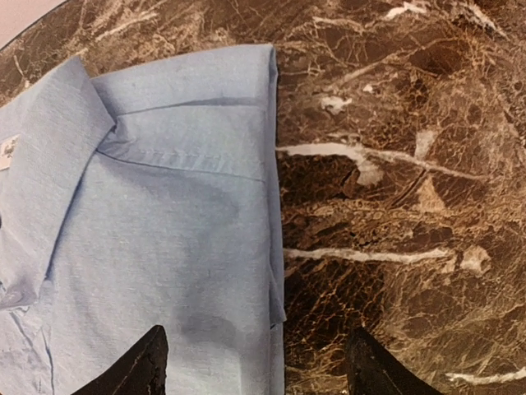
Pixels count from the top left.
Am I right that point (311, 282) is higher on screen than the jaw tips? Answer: yes
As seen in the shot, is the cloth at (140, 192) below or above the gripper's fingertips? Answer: above
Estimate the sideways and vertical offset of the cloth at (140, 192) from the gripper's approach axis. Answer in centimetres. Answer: 4.3 centimetres to the left and 4.7 centimetres up
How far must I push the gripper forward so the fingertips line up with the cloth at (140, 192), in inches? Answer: 1.1 inches
